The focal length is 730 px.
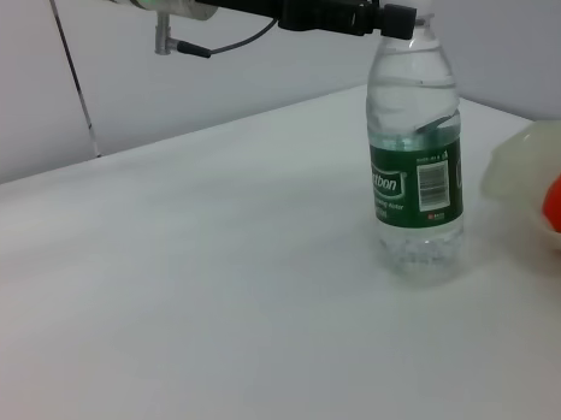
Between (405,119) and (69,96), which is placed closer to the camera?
(405,119)

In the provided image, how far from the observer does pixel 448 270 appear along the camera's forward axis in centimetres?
50.3

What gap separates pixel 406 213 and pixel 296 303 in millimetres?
98

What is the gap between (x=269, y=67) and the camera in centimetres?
93.8

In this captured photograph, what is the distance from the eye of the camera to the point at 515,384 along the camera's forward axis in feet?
1.271

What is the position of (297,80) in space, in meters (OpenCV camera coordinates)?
(0.023, -0.171, 0.956)

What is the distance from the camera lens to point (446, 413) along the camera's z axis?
37.7 cm

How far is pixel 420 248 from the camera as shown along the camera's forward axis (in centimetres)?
49.0

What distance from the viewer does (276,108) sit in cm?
95.8

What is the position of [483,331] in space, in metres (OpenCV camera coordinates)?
(0.121, 0.073, 0.434)

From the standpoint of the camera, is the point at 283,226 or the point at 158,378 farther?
the point at 283,226

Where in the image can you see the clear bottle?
[414,178]

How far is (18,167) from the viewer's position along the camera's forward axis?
0.879 meters

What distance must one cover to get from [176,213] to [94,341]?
0.656ft

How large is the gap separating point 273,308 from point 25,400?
0.533 ft

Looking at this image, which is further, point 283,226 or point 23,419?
point 283,226

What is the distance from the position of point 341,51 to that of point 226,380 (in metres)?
0.619

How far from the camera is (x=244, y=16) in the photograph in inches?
35.74
